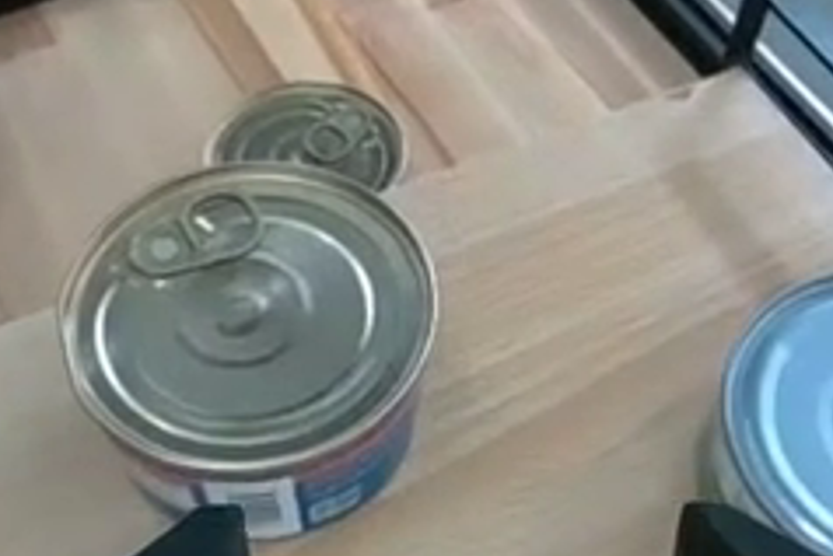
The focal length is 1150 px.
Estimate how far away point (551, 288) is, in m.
0.313
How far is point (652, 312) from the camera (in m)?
0.308
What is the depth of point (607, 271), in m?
0.316
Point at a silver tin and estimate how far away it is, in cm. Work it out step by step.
Location: (320, 127)
Edges: (235, 117), (404, 145)
Span in pixels = √((404 - 235)² + (145 - 117)²) = 171 px
Actual span ≈ 7.7 cm
Distance = focal length · actual span / span in pixels = 1150 · 7.7 / 171 = 51.8 cm
